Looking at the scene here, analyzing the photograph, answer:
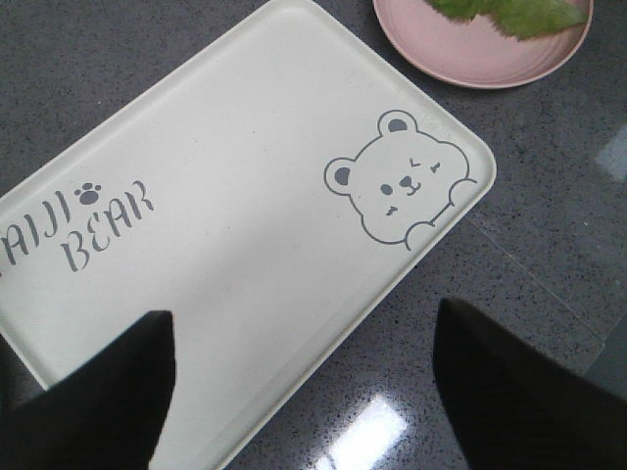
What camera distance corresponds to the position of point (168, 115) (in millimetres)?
429

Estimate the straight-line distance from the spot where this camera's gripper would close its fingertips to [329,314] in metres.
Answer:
0.258

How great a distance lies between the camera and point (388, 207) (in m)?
0.407

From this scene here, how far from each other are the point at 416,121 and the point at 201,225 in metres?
0.210

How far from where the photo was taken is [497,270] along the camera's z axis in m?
0.395

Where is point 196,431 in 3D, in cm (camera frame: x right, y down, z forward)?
(-7.4, 15.2, 34.2)

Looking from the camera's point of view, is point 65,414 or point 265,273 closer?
point 65,414

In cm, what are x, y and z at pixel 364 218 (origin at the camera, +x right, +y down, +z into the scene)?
(5.2, 0.4, 40.2)

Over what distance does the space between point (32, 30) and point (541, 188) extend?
488 mm

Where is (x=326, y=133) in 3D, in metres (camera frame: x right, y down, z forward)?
(0.022, -0.072, 0.428)

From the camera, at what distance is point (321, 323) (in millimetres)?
371

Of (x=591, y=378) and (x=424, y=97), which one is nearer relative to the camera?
(x=591, y=378)

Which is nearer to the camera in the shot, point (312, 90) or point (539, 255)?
point (539, 255)

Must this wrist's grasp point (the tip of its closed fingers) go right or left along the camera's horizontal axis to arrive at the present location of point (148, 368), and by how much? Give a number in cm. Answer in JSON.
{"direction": "left", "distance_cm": 3.2}

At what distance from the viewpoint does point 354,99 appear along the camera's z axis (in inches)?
17.34

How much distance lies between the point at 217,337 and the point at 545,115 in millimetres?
348

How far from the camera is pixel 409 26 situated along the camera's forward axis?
18.18 inches

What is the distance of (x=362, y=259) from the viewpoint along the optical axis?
15.36 inches

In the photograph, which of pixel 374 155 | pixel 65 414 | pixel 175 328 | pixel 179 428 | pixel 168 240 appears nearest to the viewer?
pixel 65 414

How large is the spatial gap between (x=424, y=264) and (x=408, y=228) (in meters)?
0.032

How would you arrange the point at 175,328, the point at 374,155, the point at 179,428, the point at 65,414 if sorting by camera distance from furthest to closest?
the point at 374,155, the point at 175,328, the point at 179,428, the point at 65,414

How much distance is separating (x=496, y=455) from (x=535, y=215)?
0.363 metres

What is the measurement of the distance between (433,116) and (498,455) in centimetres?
37.6

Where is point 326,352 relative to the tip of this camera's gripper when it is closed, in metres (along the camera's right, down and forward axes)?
(0.018, 0.072, 0.238)

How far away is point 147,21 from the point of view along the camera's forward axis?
18.55 inches

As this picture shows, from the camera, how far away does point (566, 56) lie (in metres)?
0.433

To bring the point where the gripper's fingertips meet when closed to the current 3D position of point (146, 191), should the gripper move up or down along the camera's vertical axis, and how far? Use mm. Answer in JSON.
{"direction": "up", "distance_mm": 49}
